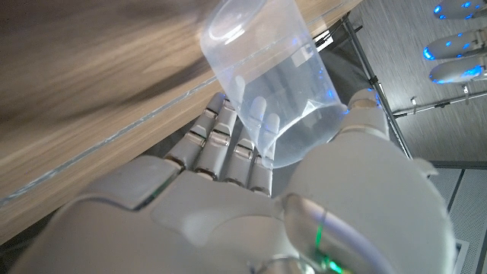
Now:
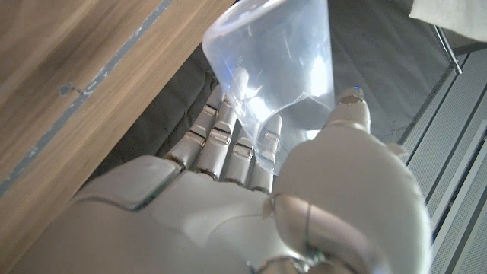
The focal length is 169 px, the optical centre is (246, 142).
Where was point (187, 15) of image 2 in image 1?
[180, 111]
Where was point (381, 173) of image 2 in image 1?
moved
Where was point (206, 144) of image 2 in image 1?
moved
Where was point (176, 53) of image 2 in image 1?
[163, 132]
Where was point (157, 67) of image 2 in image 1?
[135, 146]
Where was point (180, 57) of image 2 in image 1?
[168, 132]
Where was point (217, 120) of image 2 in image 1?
moved
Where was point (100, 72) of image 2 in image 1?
[45, 175]
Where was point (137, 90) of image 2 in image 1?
[103, 166]
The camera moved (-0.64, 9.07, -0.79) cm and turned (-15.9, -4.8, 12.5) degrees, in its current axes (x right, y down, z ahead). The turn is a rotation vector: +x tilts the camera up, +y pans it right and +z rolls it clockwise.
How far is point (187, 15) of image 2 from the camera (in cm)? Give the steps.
Same point in image 1: (180, 111)
Lens distortion: small, but non-square pixels can throw off triangulation
Depth by eye ~ 27.9 cm
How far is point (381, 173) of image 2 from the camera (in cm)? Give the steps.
Same point in image 1: it moved, so can't triangulate
Depth by eye ~ 5.2 cm
